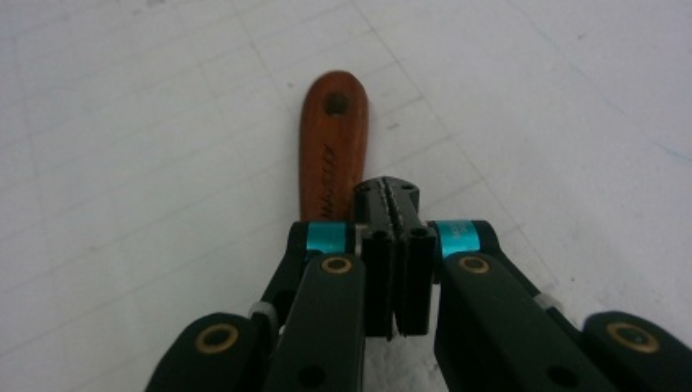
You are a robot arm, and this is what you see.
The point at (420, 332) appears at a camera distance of 76 mm.
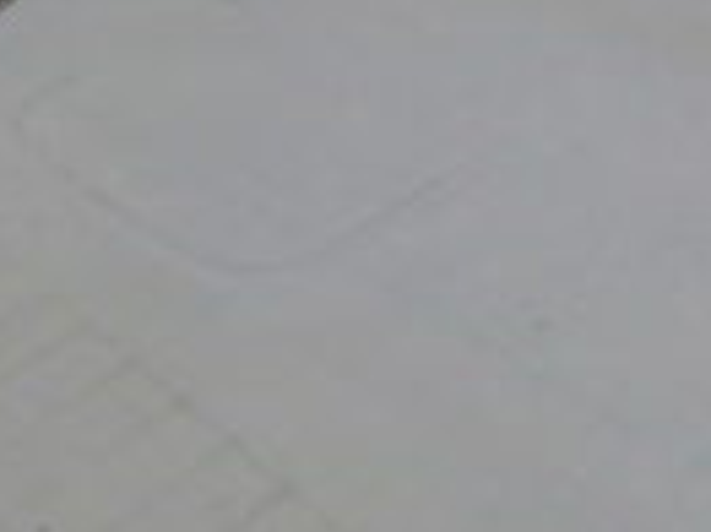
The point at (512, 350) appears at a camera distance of 268 mm.
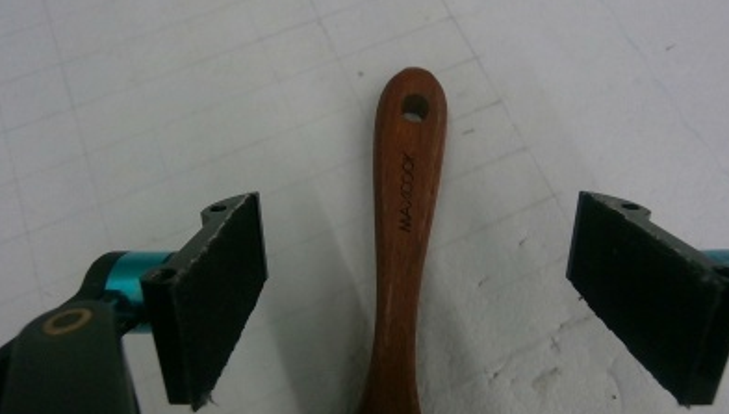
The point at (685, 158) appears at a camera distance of 139 mm.
